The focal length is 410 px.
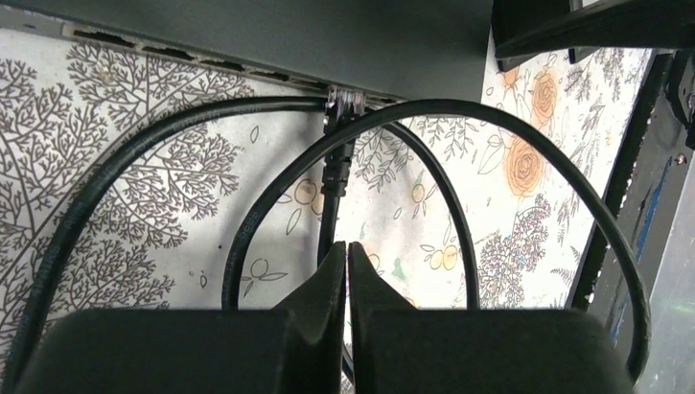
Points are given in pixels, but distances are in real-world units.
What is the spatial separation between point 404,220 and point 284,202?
2.39 inches

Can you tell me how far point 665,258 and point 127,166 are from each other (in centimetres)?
48.1

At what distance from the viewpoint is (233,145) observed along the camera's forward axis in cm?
13.4

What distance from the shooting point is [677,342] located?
0.47 meters

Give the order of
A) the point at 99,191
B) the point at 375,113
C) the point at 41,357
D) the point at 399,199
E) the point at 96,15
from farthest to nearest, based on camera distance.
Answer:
the point at 399,199, the point at 375,113, the point at 99,191, the point at 96,15, the point at 41,357

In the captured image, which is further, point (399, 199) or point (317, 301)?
point (399, 199)

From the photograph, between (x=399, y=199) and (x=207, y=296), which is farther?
(x=399, y=199)

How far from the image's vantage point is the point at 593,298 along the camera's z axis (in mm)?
316

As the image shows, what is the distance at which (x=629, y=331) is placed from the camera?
366 mm

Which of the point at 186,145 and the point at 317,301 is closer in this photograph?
the point at 317,301

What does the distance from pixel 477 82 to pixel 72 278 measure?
0.498 feet

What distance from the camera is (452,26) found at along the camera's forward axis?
150 millimetres

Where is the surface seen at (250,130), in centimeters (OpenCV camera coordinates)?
(-3.2, -2.2, 13.6)

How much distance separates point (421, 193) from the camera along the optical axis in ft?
0.62

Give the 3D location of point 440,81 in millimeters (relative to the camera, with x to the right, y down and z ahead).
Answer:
(34, -42, 150)

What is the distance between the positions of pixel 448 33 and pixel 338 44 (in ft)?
0.16

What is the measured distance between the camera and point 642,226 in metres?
0.36

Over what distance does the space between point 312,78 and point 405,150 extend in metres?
0.07

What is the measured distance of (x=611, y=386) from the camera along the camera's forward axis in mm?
30

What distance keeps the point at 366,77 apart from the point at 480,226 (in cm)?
12.2

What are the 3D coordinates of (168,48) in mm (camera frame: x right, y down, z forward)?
(-47, -39, 108)

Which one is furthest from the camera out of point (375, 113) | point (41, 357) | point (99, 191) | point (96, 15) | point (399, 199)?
point (399, 199)

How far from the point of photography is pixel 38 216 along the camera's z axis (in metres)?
0.11
